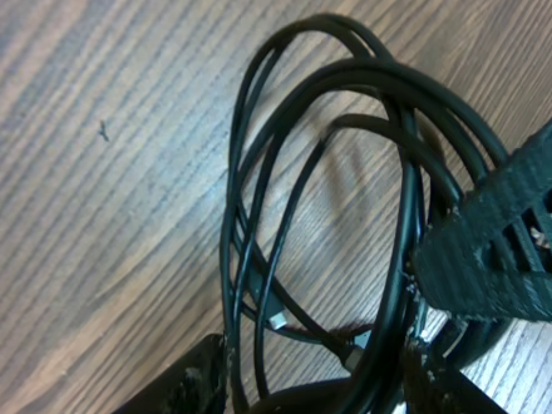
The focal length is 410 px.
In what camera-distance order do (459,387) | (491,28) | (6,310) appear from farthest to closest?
(491,28)
(6,310)
(459,387)

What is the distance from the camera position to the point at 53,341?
21.0 centimetres

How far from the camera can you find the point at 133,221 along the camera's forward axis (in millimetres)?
216

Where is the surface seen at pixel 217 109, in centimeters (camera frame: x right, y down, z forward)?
(-3.0, -5.2, 22.3)

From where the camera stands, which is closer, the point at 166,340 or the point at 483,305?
the point at 483,305

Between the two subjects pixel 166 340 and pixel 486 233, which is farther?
pixel 166 340

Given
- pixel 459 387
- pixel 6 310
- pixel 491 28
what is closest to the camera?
pixel 459 387

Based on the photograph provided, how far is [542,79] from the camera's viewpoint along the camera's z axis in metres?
0.24

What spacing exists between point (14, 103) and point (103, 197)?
0.06 meters

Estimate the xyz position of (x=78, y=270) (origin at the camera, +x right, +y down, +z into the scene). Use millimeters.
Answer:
(-97, 32, 213)

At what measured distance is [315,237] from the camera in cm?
22.1

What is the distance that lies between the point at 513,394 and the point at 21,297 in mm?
269

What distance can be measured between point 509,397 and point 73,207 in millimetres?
261

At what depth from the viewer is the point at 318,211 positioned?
0.22m

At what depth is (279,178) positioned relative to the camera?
0.22m

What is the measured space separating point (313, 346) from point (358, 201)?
83 millimetres

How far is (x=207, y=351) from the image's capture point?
83mm

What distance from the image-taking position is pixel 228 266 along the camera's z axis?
21.4cm

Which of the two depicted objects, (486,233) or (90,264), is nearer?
(486,233)

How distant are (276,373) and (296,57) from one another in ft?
0.56

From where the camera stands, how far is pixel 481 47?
23.5 centimetres

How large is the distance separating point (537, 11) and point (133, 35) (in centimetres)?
24.1

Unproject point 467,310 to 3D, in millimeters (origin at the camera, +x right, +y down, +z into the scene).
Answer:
(41, 22, 84)
